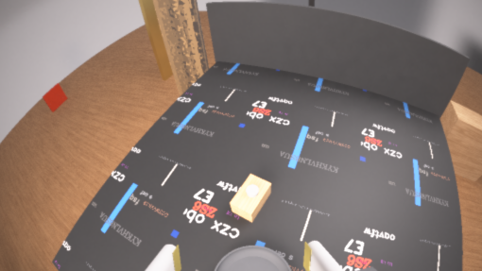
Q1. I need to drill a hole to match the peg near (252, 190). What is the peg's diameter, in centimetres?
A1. 2

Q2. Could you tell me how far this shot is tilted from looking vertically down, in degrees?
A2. 44

